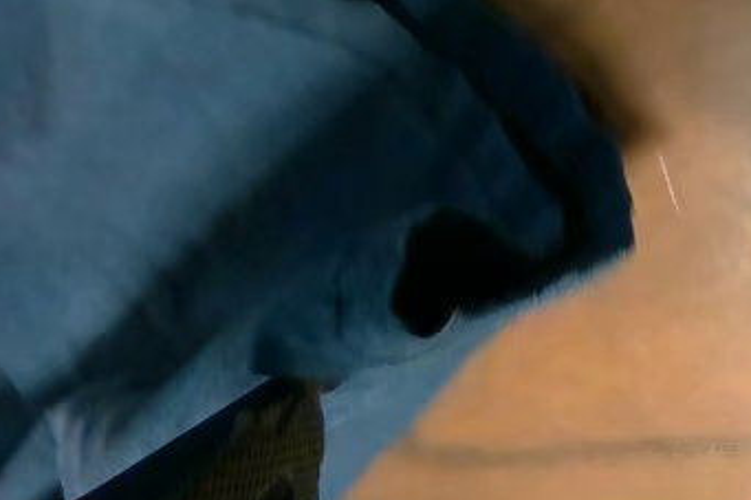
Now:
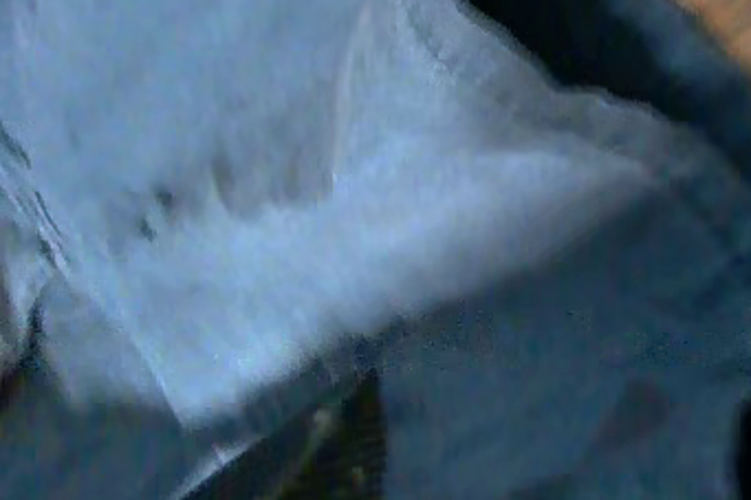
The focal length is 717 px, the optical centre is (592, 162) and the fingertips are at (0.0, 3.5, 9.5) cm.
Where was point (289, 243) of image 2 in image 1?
[59, 182]
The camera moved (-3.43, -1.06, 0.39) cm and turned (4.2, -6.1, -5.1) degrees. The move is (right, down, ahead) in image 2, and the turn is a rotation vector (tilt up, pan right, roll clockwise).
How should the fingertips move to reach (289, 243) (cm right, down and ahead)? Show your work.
Same point in image 1: (59, 182)
Lens distortion: small
Corrected for the turn = (59, 182) rotated by (-4.2, 6.1, 5.1) degrees = (166, 190)
Disparity in x = 166 − 289 = -123 px
Pixels from centre = 166 − 592 = -426 px
Depth = (focal length × move right − pixels from centre × move ahead) / disparity = (717 × (-3.43) − (-426) × 0.39) / (-123) = (-2459.31 − (-166.14)) / (-123) = -2293.17 / (-123) = 18.6 cm
Right of the camera = (x − centre x) × depth / focal length = (289 − 592) × 18.6 / 717 = -7.9 cm
Down from the camera = (y − centre y) × depth / focal length = (243 − 162) × 18.6 / 717 = 2.1 cm
From the fingertips = (right, down, depth) − fingertips = (-7.9, 2.1, 18.6) − (0.0, 3.5, 9.5) = (-7.9, -1.4, 9.1) cm
Between the fingers? no
